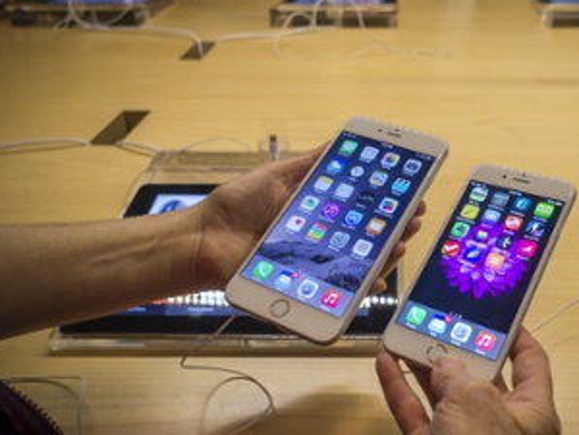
The white iphone @ (338, 229) — depth?
Roughly 51.6 cm from the viewpoint.
The display device @ (209, 308) — depth?
Roughly 51.9 cm from the viewpoint.
Point (354, 229) — depth?
Roughly 51.3 cm from the viewpoint.
